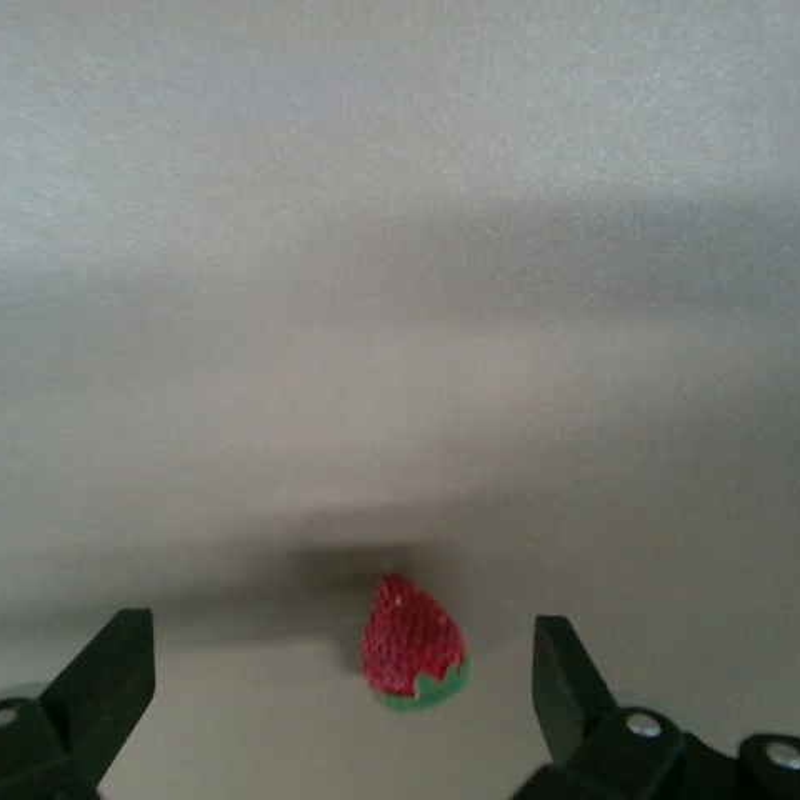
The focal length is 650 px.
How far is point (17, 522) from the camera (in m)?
0.18
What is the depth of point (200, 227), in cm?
16.2
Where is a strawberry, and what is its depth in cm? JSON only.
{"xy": [415, 665], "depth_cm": 16.9}
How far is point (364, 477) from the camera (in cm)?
18.4
